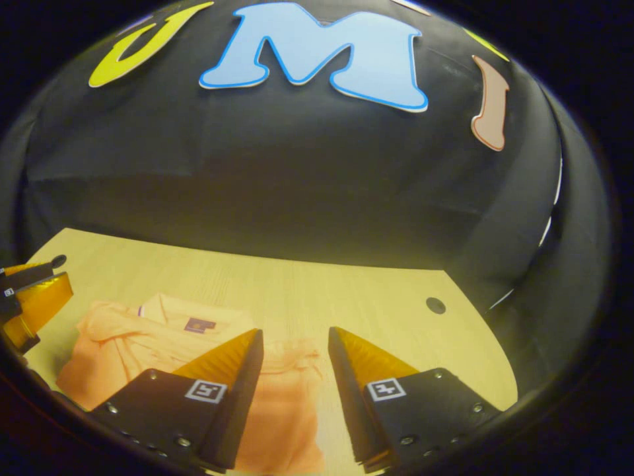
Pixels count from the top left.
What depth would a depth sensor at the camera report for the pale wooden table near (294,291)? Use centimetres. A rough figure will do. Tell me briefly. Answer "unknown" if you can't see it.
The depth is 36cm.

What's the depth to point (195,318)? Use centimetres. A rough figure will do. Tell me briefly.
Its depth is about 24cm.

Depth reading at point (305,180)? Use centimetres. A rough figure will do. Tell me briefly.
Approximately 33cm.

